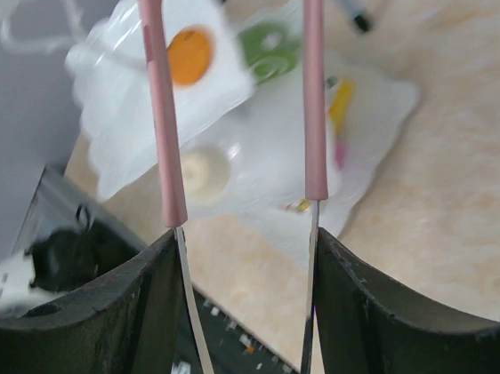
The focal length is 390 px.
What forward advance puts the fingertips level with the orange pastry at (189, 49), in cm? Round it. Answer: 16
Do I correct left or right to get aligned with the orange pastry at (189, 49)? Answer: left
